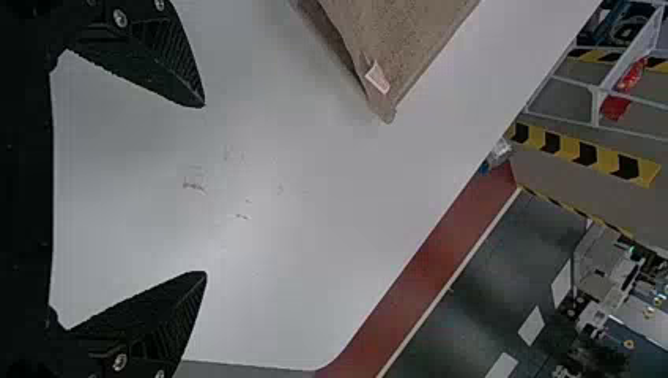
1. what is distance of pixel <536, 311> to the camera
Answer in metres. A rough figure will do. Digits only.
5.61
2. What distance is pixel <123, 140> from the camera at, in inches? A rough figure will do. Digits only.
8
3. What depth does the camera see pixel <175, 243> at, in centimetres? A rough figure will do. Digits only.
25
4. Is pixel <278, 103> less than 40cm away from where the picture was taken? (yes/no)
yes
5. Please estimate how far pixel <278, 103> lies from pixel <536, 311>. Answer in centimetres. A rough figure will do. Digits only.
664
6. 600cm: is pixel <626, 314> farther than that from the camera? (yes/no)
yes
